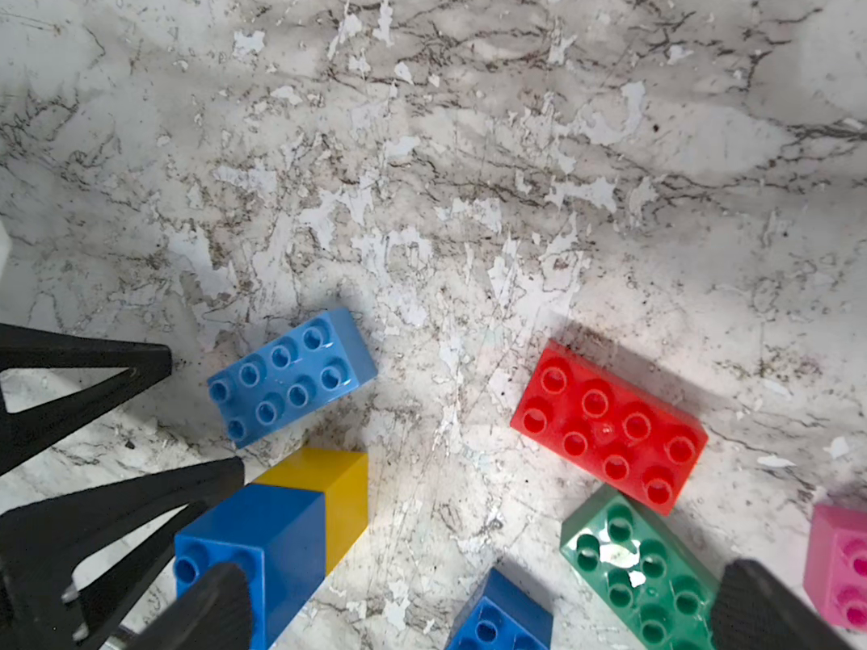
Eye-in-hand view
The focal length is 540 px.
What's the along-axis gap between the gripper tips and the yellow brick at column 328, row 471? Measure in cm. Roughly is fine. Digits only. 10
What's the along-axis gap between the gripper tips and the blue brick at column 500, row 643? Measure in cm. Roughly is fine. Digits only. 7
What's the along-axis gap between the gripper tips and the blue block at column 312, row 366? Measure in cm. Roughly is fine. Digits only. 12
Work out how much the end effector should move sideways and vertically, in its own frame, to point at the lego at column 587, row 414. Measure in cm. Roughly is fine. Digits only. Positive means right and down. (4, 4)
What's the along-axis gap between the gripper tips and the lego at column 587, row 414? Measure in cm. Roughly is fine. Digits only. 9
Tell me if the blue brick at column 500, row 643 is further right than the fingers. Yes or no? Yes
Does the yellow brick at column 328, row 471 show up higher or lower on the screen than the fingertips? Higher
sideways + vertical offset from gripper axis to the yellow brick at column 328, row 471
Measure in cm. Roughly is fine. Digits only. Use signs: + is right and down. (-6, 7)
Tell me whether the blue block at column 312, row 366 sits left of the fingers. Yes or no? Yes
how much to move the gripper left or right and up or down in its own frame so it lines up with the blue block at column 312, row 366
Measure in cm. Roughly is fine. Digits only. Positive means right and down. (-6, 4)
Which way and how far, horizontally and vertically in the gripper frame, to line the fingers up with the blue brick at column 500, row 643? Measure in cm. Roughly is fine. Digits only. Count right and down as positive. (1, 12)
